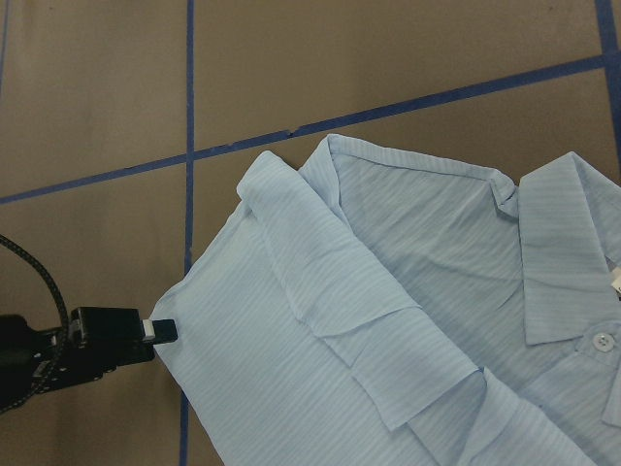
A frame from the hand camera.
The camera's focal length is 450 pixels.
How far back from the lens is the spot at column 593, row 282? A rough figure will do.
302 millimetres.

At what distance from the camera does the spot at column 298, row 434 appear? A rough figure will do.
383 millimetres.

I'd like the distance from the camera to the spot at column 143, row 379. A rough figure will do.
477 millimetres.

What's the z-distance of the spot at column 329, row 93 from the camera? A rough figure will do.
422 millimetres.

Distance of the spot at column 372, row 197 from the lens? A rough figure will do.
386 millimetres.

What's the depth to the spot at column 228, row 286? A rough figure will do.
438 millimetres.

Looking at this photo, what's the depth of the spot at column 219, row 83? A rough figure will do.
488 millimetres.

